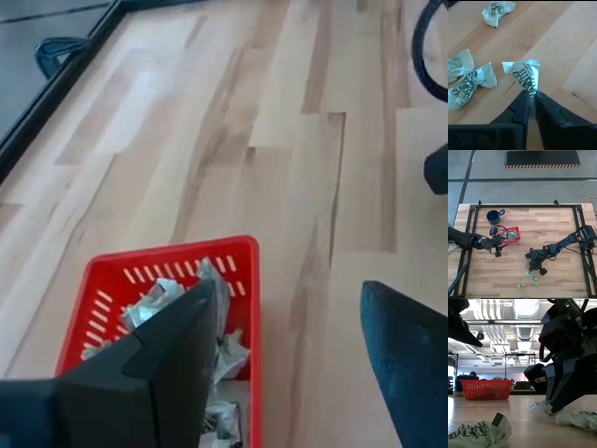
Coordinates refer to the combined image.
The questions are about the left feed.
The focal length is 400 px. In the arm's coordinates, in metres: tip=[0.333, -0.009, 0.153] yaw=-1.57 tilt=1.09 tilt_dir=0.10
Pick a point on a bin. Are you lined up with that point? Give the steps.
Bin: pixel (250, 267)
Spot straight below the gripper: (321, 443)
Offset right in the picture ~ -0.028 m
Offset up in the picture ~ 0.078 m
Picture right, in the arm's axes = (cos(yaw), sin(yaw)) = (cos(-1.57), sin(-1.57)) = (0.001, -1.000)
Picture up, in the arm's axes = (-sin(yaw), cos(yaw)) = (1.000, 0.001)
Move = offset right * picture right + offset up * picture up = -0.028 * (0.001, -1.000) + 0.078 * (1.000, 0.001) = (0.078, 0.028) m
Goal = tip + move = (0.333, -0.009) + (0.078, 0.028) = (0.411, 0.019) m
Length of the move = sqrt(0.078**2 + 0.028**2) = 0.083 m
Lined up (within 0.02 m)? 0.083 >= 0.02, so no
